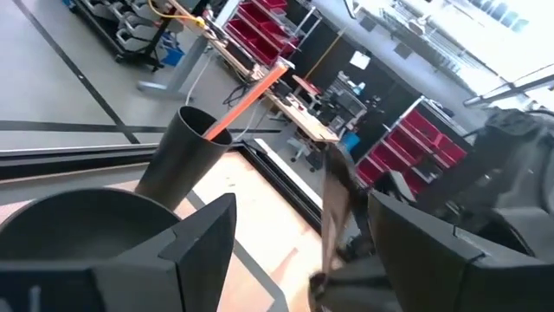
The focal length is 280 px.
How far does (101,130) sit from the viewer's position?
5.576 ft

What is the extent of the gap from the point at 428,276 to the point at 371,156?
4.293 metres

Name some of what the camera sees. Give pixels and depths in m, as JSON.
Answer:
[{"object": "orange stick", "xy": [247, 99], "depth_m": 0.265}]

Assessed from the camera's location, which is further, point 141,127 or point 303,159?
point 303,159

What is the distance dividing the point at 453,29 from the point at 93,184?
475.7 cm

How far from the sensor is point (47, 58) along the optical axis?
1.883 m

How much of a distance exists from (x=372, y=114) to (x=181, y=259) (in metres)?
4.427

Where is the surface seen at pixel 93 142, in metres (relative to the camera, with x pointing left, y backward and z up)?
(1.054, -1.580, 0.091)

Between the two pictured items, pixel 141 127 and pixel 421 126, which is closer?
pixel 141 127

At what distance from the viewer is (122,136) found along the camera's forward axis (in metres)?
1.813

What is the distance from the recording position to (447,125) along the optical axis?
405.7cm

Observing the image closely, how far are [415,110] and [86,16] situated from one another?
164.58 inches

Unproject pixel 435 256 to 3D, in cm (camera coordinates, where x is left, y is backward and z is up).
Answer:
(-3.8, -6.8, -2.4)

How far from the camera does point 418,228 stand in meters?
0.074

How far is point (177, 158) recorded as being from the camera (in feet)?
1.076

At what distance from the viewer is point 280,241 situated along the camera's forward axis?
0.503 meters

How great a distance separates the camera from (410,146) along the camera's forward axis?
13.254 ft

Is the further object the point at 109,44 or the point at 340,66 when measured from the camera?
the point at 340,66
